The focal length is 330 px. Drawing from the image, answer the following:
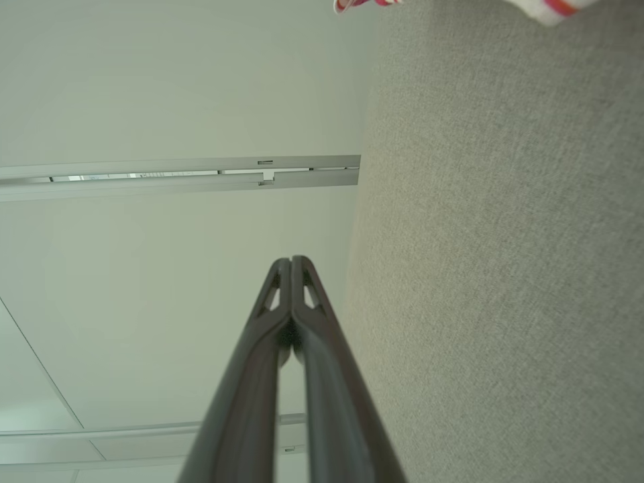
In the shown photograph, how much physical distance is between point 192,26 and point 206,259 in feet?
1.653

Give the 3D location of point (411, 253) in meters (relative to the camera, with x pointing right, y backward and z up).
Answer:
(0.072, -0.280, -0.010)

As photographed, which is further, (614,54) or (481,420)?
(481,420)

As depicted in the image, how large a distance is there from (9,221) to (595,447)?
38.27 inches

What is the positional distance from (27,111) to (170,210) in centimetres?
33.7

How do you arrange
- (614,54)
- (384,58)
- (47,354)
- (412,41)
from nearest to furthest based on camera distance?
(614,54)
(412,41)
(384,58)
(47,354)

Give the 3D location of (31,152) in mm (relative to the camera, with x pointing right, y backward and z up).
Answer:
(-610, -617, 188)

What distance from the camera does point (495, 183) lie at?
18.7 cm

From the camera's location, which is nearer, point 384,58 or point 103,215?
point 384,58

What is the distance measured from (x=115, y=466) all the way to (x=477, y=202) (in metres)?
1.582

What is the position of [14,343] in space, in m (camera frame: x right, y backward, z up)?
(-0.843, -0.799, -0.282)

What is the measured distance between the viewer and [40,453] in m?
1.055

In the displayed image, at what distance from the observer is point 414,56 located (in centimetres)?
26.5

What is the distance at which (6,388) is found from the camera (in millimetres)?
867

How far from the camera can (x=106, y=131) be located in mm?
633

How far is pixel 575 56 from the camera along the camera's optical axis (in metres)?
0.138

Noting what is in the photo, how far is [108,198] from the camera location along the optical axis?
0.684 meters

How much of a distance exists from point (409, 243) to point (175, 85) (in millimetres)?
584

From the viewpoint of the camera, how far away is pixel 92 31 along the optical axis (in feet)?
1.776

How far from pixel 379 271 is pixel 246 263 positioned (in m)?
0.552

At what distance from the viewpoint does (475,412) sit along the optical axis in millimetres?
213

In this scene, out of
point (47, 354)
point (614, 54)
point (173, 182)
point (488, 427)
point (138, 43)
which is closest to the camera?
point (614, 54)

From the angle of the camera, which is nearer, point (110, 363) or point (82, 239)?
point (82, 239)
